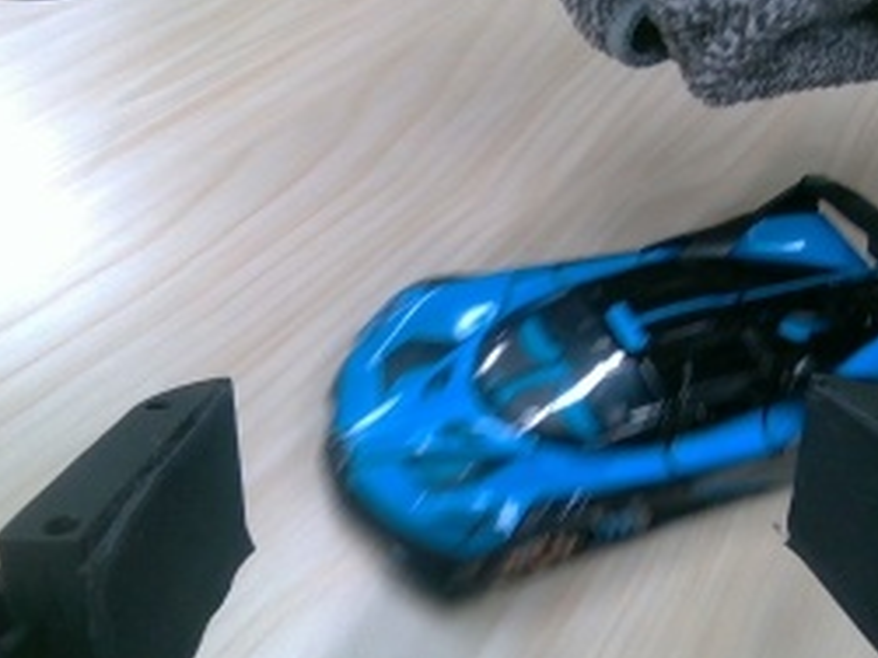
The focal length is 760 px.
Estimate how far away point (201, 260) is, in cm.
20.8
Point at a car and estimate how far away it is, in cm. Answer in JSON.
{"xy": [564, 397], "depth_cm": 15.7}
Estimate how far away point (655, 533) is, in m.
0.170
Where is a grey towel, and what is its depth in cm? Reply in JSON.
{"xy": [771, 26], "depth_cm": 13.3}
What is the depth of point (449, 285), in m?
0.174
